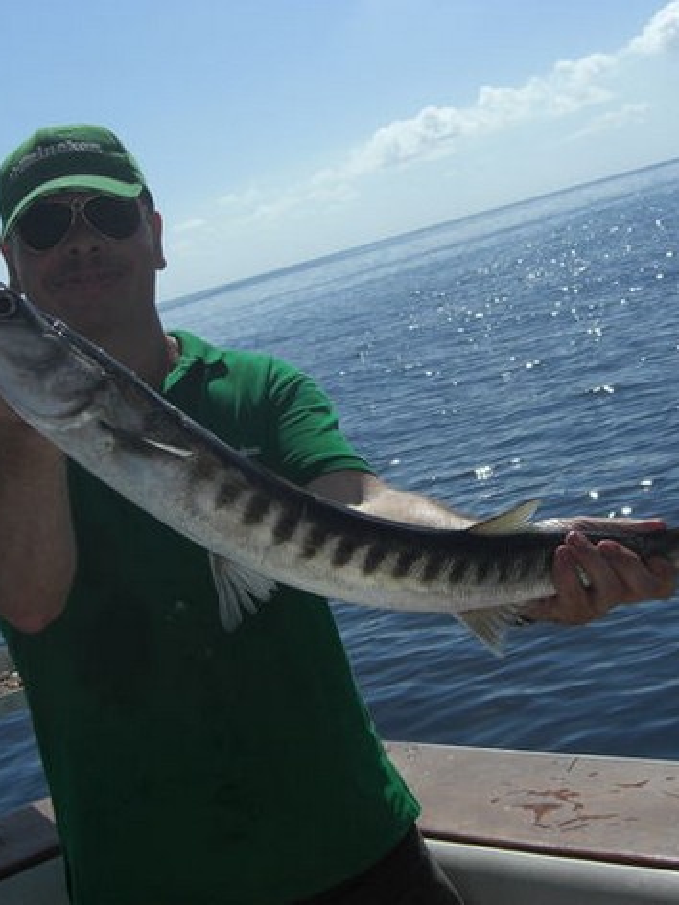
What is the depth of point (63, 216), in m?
1.474
